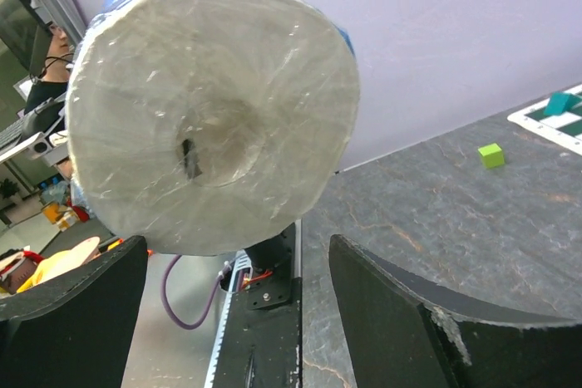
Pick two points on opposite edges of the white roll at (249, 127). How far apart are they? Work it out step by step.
Physical span: about 10.5 cm
Edges: (68, 127), (352, 127)
Apparent span = 352 - 68 = 284 px
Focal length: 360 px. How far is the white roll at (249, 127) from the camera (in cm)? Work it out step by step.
Distance from the camera = focal length * physical span / apparent span = 360 * 10.5 / 284 = 13.3 cm
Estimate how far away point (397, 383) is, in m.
0.086
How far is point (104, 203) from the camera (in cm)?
13.4
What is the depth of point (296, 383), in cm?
39.4
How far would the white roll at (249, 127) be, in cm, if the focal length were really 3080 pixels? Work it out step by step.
Distance from the camera = focal length * physical span / apparent span = 3080 * 10.5 / 284 = 113.9 cm
